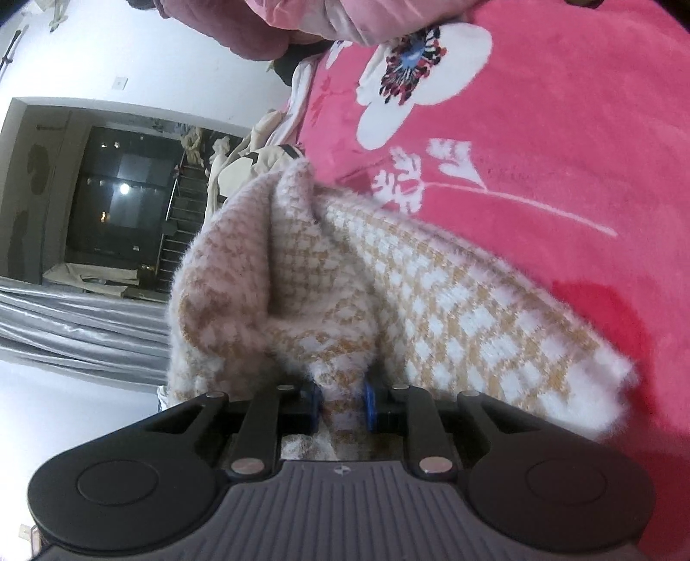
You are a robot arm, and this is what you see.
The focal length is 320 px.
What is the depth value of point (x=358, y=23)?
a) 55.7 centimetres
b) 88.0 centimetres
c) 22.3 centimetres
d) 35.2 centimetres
c)
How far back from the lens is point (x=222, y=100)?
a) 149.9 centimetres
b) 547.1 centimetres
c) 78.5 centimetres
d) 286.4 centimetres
a)
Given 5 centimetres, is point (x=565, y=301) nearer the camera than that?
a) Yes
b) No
b)
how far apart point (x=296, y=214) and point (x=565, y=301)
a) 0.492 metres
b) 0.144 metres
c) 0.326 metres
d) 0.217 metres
b)
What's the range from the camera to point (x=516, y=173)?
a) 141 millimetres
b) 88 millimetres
a)
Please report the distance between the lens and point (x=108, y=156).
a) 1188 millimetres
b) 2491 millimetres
b)
